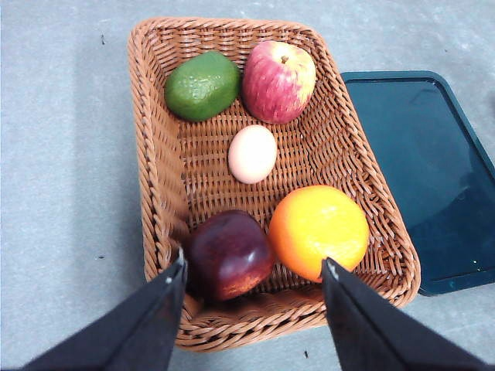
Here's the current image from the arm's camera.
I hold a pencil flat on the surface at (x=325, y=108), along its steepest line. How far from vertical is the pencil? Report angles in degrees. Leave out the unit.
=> 24
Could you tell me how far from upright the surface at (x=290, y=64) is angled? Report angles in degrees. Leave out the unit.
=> 85
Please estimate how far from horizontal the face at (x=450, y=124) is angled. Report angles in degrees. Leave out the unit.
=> 0
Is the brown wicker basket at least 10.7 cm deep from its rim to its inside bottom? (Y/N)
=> N
